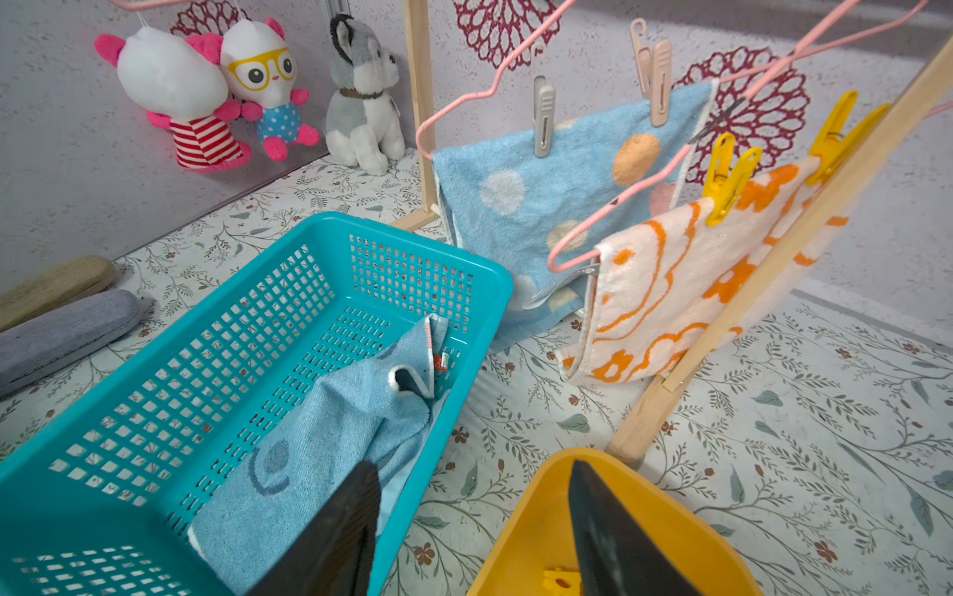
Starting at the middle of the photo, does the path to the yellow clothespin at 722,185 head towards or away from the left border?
Away from
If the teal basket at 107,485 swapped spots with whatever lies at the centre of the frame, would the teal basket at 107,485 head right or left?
Right
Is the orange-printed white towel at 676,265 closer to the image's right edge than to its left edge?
Yes
